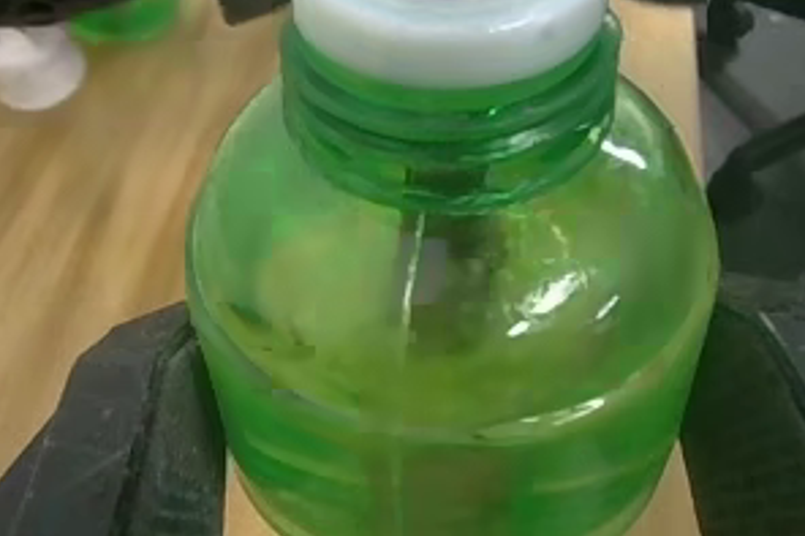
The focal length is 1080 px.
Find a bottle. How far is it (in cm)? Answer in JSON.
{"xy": [452, 238], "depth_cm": 7.2}
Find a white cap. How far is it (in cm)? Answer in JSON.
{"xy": [36, 66], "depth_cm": 32.9}
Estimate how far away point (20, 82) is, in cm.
33.3
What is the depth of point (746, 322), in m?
0.081
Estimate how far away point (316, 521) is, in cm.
8.6
